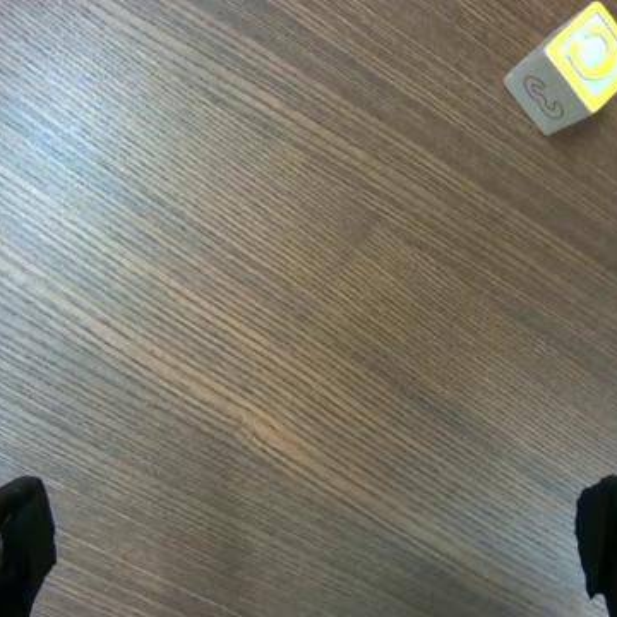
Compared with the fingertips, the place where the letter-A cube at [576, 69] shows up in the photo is higher.
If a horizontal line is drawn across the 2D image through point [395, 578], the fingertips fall above it.
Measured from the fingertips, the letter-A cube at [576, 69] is 0.182 m away.
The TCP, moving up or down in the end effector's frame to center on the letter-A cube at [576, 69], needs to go 0.063 m up.
